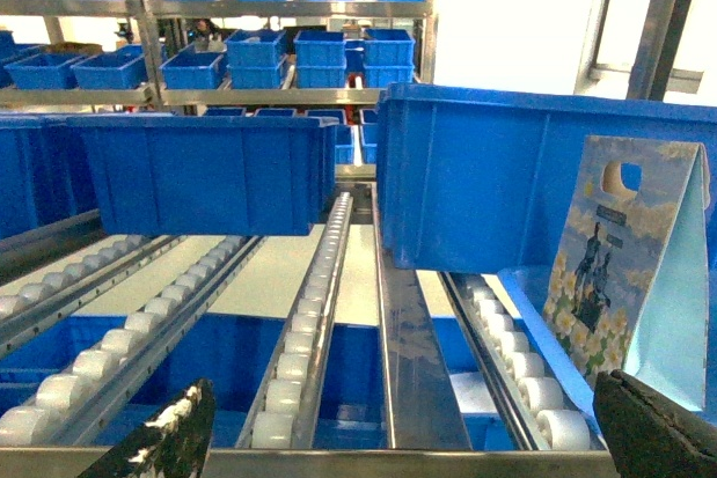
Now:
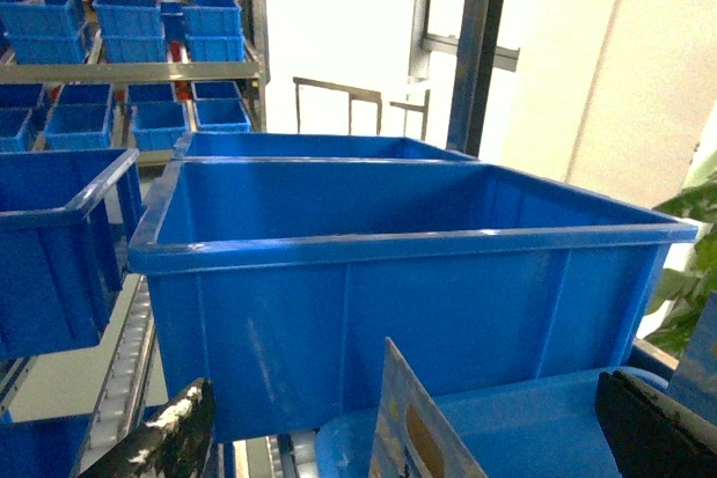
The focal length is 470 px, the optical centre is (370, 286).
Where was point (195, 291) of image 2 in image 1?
[430, 120]
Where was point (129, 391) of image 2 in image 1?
[333, 260]
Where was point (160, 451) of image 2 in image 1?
on the gripper
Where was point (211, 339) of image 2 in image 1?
[433, 165]
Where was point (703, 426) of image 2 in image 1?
on the gripper
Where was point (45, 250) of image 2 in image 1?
[290, 148]
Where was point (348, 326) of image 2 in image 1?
[536, 174]
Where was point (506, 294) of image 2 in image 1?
hidden
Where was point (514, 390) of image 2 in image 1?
hidden
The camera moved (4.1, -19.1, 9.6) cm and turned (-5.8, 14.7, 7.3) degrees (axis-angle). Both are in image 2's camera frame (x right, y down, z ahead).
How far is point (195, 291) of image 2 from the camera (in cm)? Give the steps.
Match in image 1: (430, 120)
Lens distortion: small
Corrected for the turn = (430, 120) rotated by (5.8, -14.7, -7.3) degrees = (283, 64)
Disparity in y = 64 − 291 = -227 px
Pixels from centre = 64 − 286 = -222 px
Depth = (focal length × move down − pixels from centre × move ahead) / disparity = (470 × (-19.1) − (-222) × 9.6) / (-227) = (-8977 − (-2131.2)) / (-227) = -6845.8 / (-227) = 30.2 cm
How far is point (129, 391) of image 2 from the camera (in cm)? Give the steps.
Match in image 1: (333, 260)
Lens distortion: small
Corrected for the turn = (333, 260) rotated by (5.8, -14.7, -7.3) degrees = (199, 222)
Disparity in y = 222 − 391 = -169 px
Pixels from centre = 222 − 286 = -64 px
Depth = (focal length × move down − pixels from centre × move ahead) / disparity = (470 × (-19.1) − (-64) × 9.6) / (-169) = (-8977 − (-614.4)) / (-169) = -8362.6 / (-169) = 49.5 cm
